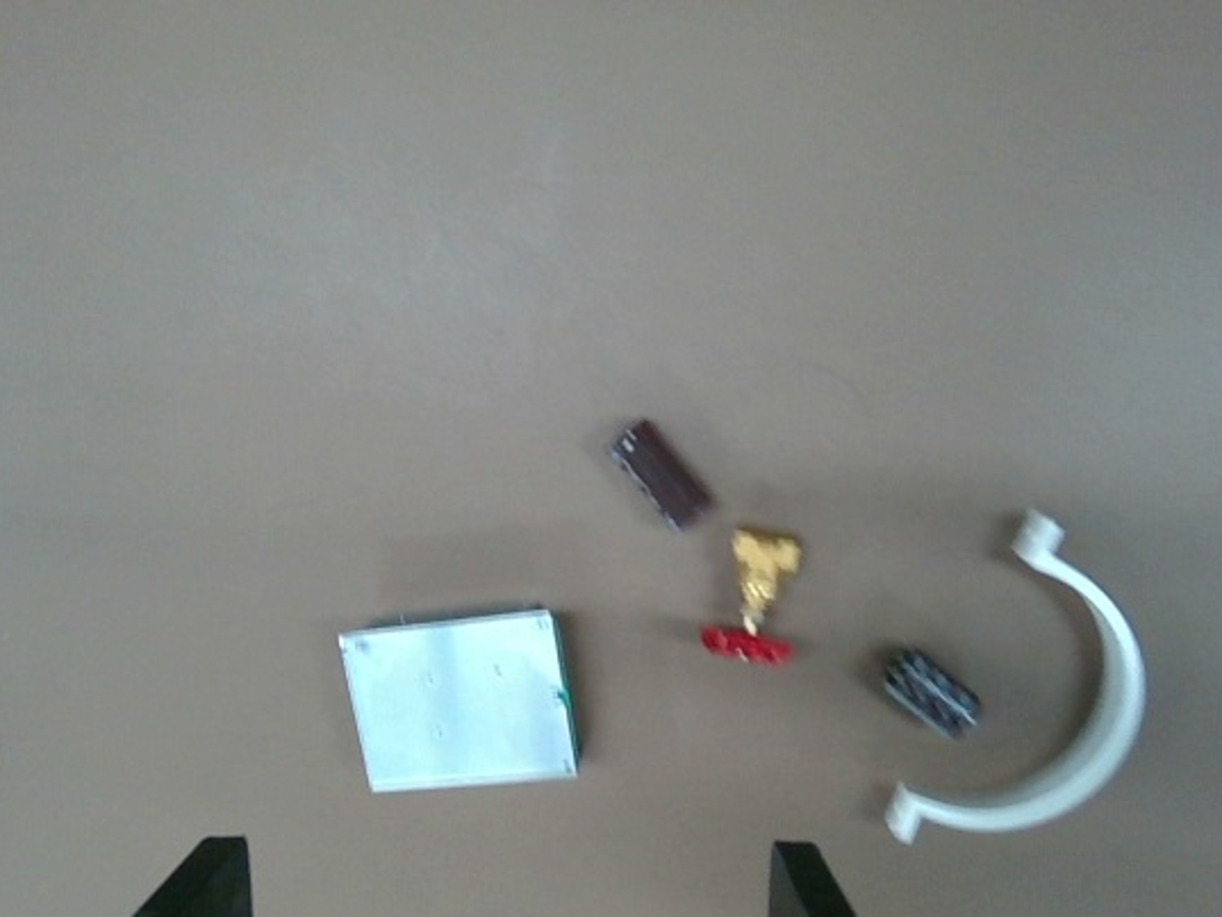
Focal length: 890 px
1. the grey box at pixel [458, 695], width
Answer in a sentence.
The physical width of the grey box at pixel [458, 695] comes out to 132 mm.
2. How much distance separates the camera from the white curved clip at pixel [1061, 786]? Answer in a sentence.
The distance from the camera to the white curved clip at pixel [1061, 786] is 492 mm.
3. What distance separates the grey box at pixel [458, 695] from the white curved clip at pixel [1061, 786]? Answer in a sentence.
The real-world distance between the grey box at pixel [458, 695] and the white curved clip at pixel [1061, 786] is approximately 346 mm.
